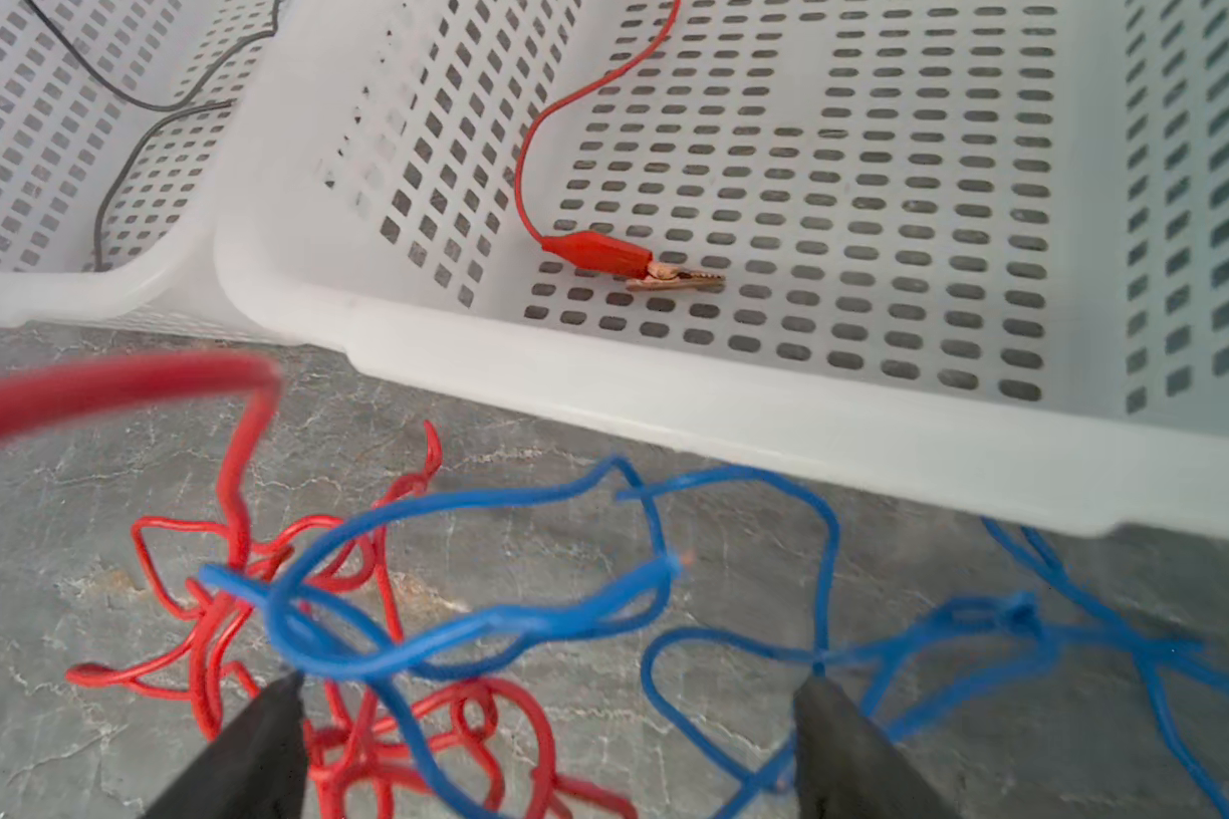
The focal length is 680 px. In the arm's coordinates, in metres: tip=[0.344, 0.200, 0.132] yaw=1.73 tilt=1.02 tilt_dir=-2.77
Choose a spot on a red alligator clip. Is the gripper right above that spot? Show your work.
Red alligator clip: pixel (625, 263)
Where the gripper would land: (674, 728)
Gap right in the picture ≈ -0.001 m
Gap up in the picture ≈ 0.140 m
Picture right, in the arm's axes = (cos(yaw), sin(yaw)) = (cos(1.73), sin(1.73)) = (-0.159, 0.987)
Picture up, in the arm's axes = (-sin(yaw), cos(yaw)) = (-0.987, -0.159)
Move = gap right · picture right + gap up · picture up = -0.001 · (-0.159, 0.987) + 0.140 · (-0.987, -0.159) = (-0.138, -0.023) m
Goal = tip + move = (0.344, 0.200) + (-0.138, -0.023) = (0.206, 0.177) m
Distance to move = √((-0.138)² + (-0.023)²) = 0.140 m
Lined up (within 0.02 m)? 0.140 ≥ 0.02, so no
